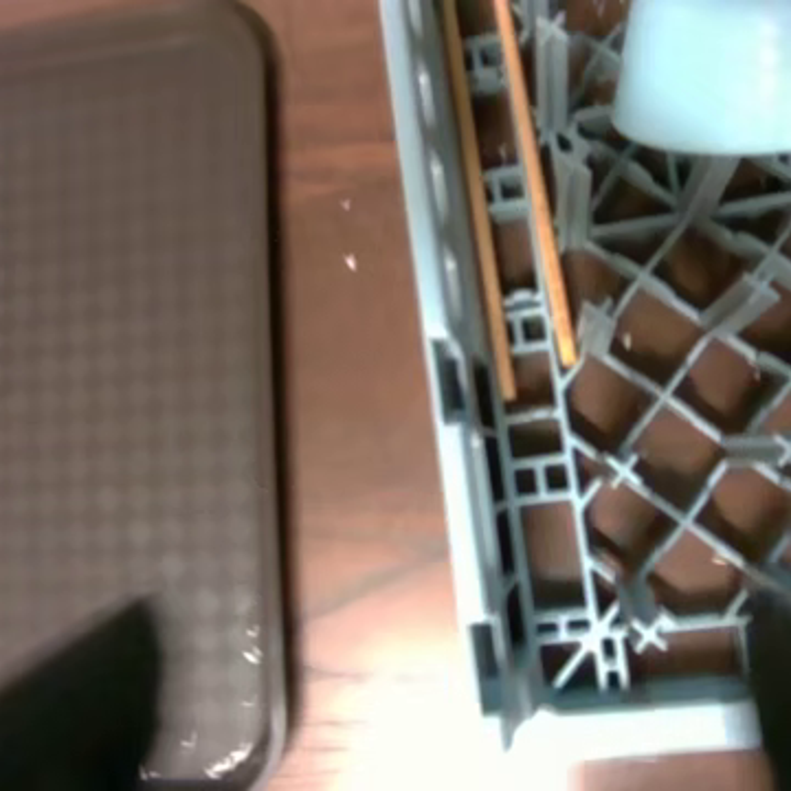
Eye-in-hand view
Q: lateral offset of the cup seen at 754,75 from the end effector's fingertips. Right 9.7 centimeters.
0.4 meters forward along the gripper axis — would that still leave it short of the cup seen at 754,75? No.
